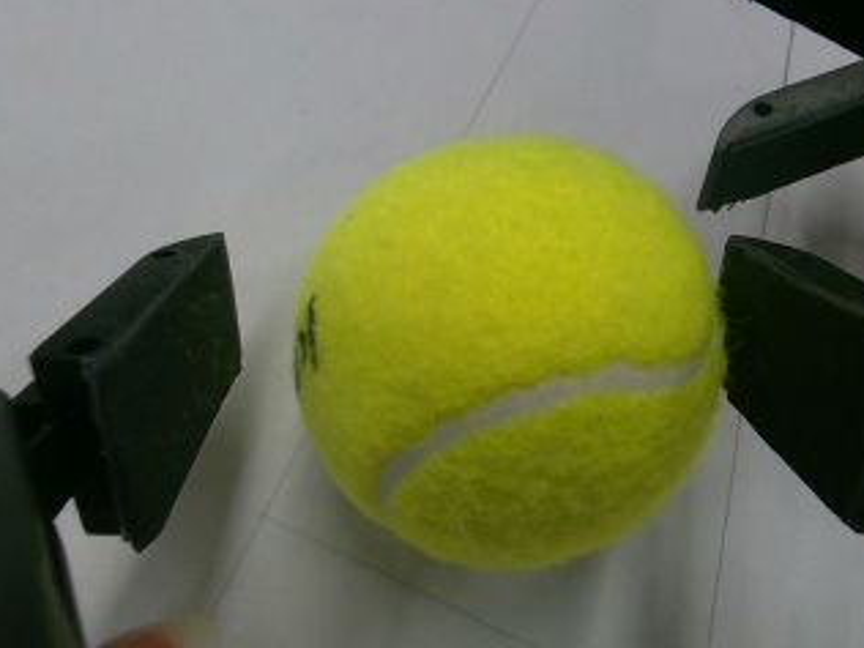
The breadth of the tennis ball seen at (512, 351) is about 5.5cm.
Relative to the camera, the tennis ball seen at (512, 351) sits at a depth of 6.6cm.
